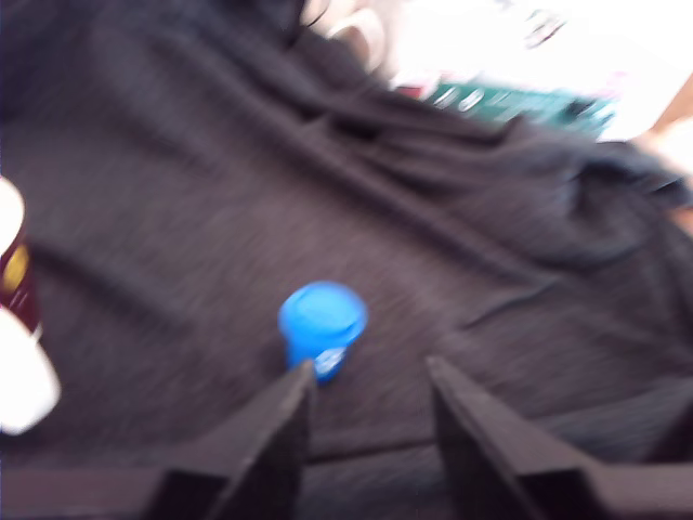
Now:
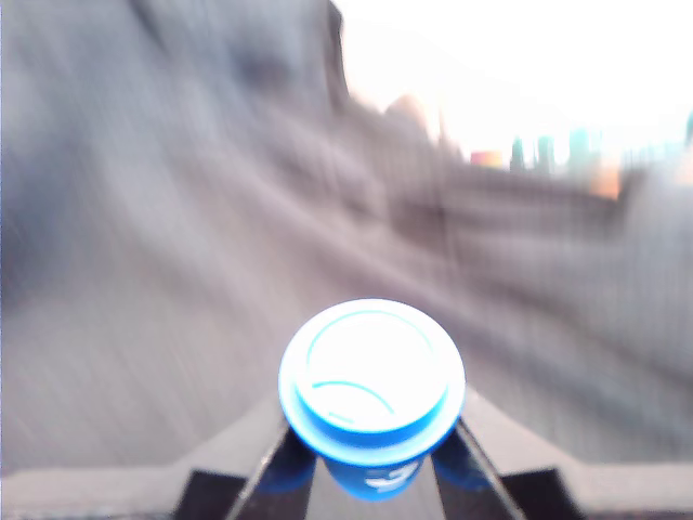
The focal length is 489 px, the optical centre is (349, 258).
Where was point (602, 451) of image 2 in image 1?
[394, 246]
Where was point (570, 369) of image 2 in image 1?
[384, 198]
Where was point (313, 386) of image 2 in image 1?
moved
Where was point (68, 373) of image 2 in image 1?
out of view
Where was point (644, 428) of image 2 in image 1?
[427, 237]
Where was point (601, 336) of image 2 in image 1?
[413, 182]
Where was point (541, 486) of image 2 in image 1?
on the gripper
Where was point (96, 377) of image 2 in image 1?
out of view
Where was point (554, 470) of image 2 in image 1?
on the gripper
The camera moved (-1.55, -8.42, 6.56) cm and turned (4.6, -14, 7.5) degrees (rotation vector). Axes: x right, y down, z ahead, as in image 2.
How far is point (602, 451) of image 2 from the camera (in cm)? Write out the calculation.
In image 1: (394, 246)
Lens distortion: small
Without the rotation = (394, 246) rotated by (-4.6, 14, -7.5) degrees = (520, 272)
Shift in y = 272 - 451 = -179 px
Pixels from centre = 272 - 258 = 14 px
Depth = (focal length * move down - pixels from centre * move ahead) / shift = (489 * (-8.42) - 14 * 6.56) / (-179) = (-4117.38 - 91.84) / (-179) = -4209.22 / (-179) = 23.5 cm
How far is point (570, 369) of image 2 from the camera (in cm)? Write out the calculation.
In image 1: (384, 198)
Lens distortion: small
Without the rotation = (384, 198) rotated by (-4.6, 14, -7.5) degrees = (502, 223)
Shift in y = 223 - 369 = -146 px
Pixels from centre = 223 - 258 = -35 px
Depth = (focal length * move down - pixels from centre * move ahead) / shift = (489 * (-8.42) - (-35) * 6.56) / (-146) = (-4117.38 - (-229.6)) / (-146) = -3887.78 / (-146) = 26.6 cm
